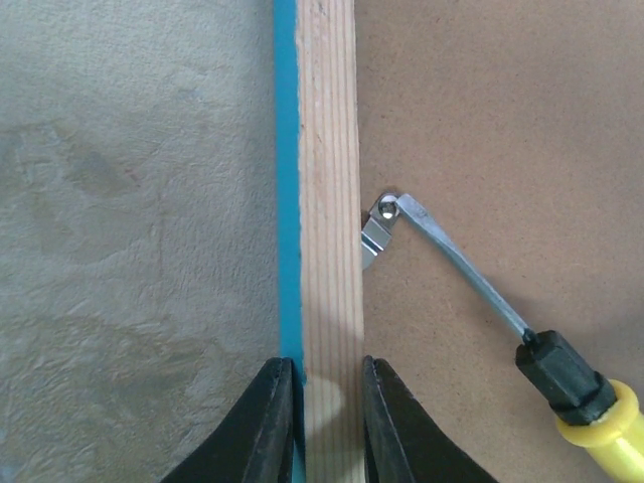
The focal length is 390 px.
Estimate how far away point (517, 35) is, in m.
0.121
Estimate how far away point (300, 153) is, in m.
0.086
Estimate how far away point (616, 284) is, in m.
0.134
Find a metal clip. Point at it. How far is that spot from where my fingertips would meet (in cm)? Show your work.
Where the fingertips would meet: at (328, 381), depth: about 9.5 cm
Metal clip: at (383, 213), depth: about 10.3 cm
Forward = object depth - fingertip depth = 10.3 - 9.5 = 0.8 cm
Right of the fingertips: about 1.5 cm
Down from the fingertips: about -4.1 cm
Distance = sqrt(forward^2 + right^2 + down^2) = sqrt(0.8^2 + 1.5^2 + (-4.1)^2) = 4.4 cm
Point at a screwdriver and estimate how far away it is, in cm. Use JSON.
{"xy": [600, 418], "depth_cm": 8.8}
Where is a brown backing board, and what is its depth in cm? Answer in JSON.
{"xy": [501, 108], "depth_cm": 11.8}
